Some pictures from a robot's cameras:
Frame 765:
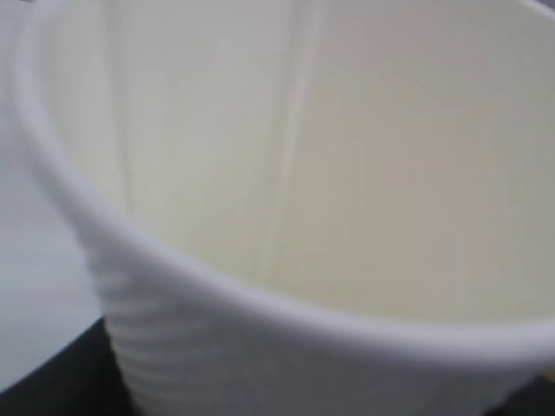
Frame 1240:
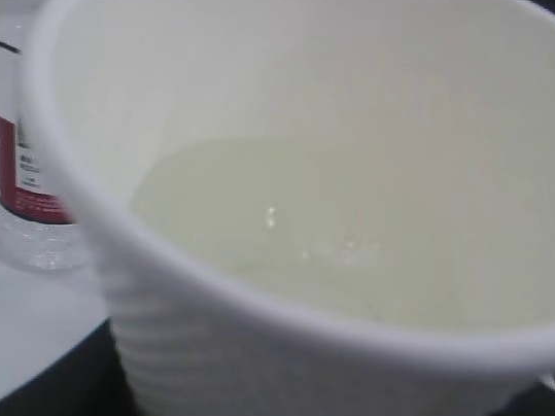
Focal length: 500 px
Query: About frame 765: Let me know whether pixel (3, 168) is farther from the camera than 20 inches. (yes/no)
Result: no
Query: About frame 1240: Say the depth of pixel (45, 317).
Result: 9.8 inches
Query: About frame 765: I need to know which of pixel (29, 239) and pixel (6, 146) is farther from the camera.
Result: pixel (6, 146)
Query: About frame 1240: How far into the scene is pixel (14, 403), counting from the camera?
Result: 2.8 inches
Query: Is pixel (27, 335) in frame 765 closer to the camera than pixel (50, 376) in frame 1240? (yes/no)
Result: no
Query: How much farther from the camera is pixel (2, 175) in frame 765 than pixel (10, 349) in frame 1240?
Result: 3.0 inches
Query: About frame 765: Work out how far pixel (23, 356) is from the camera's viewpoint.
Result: 9.0 inches
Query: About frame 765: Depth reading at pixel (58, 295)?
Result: 10.1 inches
